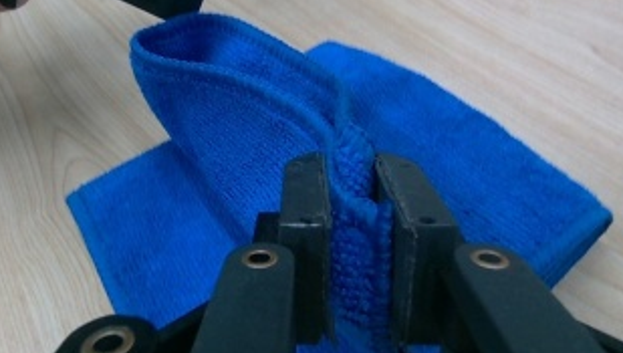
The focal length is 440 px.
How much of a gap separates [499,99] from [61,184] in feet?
0.69

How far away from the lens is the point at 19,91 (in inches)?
10.02

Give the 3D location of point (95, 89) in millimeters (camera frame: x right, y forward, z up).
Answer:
(-123, 246, 49)

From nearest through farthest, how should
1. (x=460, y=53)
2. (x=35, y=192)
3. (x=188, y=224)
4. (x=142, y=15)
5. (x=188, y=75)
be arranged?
(x=188, y=75) < (x=188, y=224) < (x=35, y=192) < (x=460, y=53) < (x=142, y=15)

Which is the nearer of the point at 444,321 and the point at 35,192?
the point at 444,321

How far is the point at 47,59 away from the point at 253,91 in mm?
219

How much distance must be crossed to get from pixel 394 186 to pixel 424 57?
0.16 m

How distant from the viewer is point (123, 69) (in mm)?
254

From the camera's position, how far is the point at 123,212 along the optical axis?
0.17 metres

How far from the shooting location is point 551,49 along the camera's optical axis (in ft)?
0.72

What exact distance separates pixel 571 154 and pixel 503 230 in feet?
0.22

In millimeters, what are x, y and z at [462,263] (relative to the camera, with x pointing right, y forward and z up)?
(23, 68, -13)

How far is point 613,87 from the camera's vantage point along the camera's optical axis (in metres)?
0.20

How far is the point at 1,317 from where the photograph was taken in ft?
0.55

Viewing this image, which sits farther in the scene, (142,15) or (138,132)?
(142,15)

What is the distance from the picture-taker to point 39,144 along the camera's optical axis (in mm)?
224

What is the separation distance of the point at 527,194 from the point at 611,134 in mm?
73

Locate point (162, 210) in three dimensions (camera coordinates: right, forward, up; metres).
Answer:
(-0.058, 0.169, -0.013)

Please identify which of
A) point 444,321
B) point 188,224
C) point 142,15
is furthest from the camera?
point 142,15

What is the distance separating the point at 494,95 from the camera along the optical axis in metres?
0.20

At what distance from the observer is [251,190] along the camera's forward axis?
0.13 m

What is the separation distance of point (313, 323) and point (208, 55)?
0.11m

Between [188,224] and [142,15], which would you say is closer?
[188,224]
